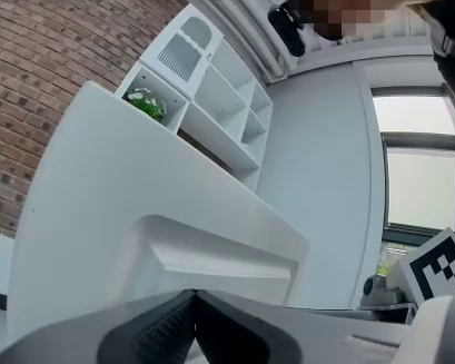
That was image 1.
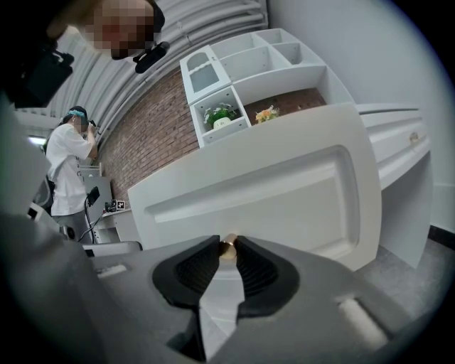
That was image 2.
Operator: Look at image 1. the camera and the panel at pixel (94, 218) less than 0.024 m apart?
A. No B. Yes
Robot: A.
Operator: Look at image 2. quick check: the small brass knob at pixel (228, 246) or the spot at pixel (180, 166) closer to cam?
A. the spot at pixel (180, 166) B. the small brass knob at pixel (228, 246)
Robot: B.
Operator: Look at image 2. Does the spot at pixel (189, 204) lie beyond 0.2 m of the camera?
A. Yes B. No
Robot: B.
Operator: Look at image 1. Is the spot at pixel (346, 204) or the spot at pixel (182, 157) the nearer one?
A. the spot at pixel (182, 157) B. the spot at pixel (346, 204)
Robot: A.
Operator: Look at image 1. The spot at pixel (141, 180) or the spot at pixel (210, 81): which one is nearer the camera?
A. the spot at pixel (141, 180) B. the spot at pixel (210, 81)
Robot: A.
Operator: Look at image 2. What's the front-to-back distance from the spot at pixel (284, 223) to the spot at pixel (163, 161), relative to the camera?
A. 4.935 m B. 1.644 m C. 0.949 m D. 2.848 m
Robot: C.
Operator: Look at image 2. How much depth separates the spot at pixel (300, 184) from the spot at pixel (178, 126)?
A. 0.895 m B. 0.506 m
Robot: A.
